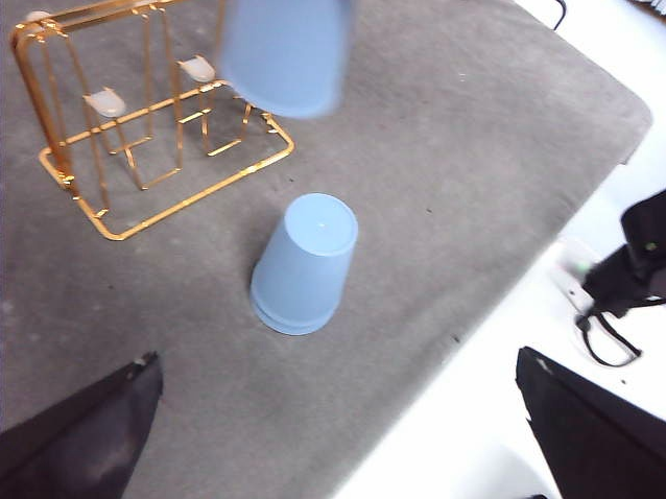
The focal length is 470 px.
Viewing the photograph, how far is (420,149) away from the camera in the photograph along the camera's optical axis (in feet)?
2.013

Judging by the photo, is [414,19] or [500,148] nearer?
[500,148]

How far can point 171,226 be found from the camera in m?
0.472

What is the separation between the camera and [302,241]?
0.352m

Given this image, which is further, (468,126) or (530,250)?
(468,126)

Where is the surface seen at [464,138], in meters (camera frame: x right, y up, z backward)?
(0.179, 0.152, -0.645)

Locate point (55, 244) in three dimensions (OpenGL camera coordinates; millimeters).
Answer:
(-250, 4, -434)

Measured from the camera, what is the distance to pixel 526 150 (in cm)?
66.4

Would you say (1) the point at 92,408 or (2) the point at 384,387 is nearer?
(1) the point at 92,408

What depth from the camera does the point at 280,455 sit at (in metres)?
0.388

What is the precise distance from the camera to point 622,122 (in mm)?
757

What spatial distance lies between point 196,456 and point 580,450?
343 mm

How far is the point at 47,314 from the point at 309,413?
0.235 meters

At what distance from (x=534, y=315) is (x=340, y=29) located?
376mm

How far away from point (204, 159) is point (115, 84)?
14.2 centimetres

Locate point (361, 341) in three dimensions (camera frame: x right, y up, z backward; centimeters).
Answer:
(2.8, -8.9, -45.5)

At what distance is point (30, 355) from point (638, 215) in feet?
1.855

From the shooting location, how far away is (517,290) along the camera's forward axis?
0.532 metres

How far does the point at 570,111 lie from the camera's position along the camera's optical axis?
2.419 feet

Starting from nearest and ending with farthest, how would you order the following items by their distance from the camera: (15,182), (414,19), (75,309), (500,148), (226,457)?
(226,457) → (75,309) → (15,182) → (500,148) → (414,19)

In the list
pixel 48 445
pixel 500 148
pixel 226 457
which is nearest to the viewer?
pixel 48 445

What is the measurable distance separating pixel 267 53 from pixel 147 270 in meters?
0.241

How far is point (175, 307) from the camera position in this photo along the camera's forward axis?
1.411ft
